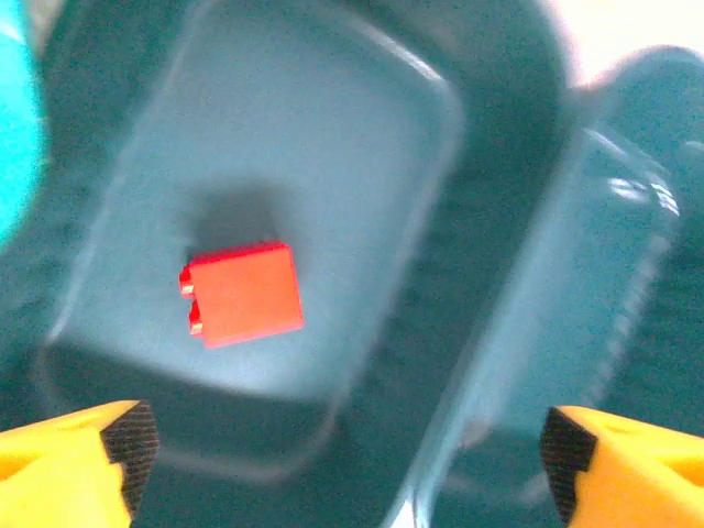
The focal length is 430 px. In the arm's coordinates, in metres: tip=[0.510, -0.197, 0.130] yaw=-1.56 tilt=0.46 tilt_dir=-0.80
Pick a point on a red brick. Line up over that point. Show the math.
Red brick: at (242, 294)
Where the gripper would land: (277, 325)
Gap right in the image ≈ -0.013 m
Gap up in the image ≈ 0.013 m
Image right, in the arm's axes = (cos(yaw), sin(yaw)) = (cos(-1.56), sin(-1.56)) = (0.011, -1.000)
Image up, in the arm's axes = (-sin(yaw), cos(yaw)) = (1.000, 0.011)
Move = gap right × image right + gap up × image up = -0.013 × (0.011, -1.000) + 0.013 × (1.000, 0.011) = (0.013, 0.013) m
Target = tip + move = (0.510, -0.197) + (0.013, 0.013) = (0.523, -0.184) m
Length of the move = √(0.013² + 0.013²) = 0.018 m
Lined up before moving (within 0.02 m)? 0.018 < 0.02, so yes
